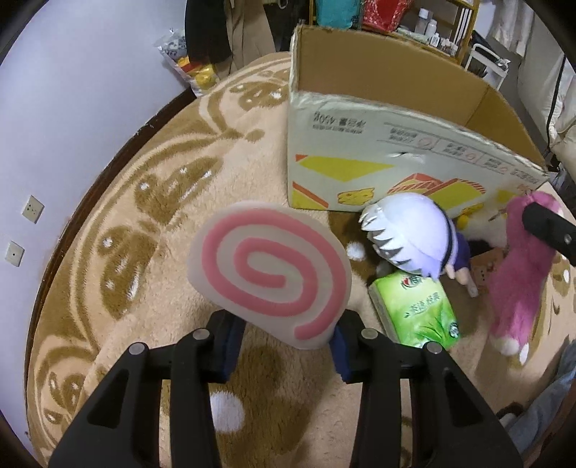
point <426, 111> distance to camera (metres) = 0.204
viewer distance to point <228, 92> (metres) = 0.295
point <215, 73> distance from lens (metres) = 0.785
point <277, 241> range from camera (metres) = 0.088
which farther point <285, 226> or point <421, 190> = point <421, 190>
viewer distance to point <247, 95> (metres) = 0.285
